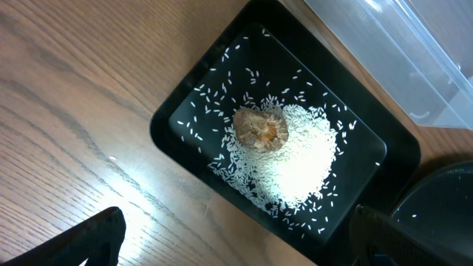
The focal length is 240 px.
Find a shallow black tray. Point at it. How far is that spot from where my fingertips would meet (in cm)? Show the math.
Where the fingertips would meet: pixel (235, 218), depth ≈ 9.5 cm
Shallow black tray: pixel (286, 52), depth ≈ 28.1 cm
Forward = object depth - fingertip depth = 28.1 - 9.5 = 18.6 cm
Right of the fingertips ≈ 5.7 cm
Down from the fingertips ≈ -12.9 cm
Straight-line distance = sqrt(forward^2 + right^2 + down^2) = sqrt(18.6^2 + 5.7^2 + (-12.9)^2) = 23.3 cm
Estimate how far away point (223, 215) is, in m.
0.276
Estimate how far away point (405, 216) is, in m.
0.326
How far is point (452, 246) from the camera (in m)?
0.349
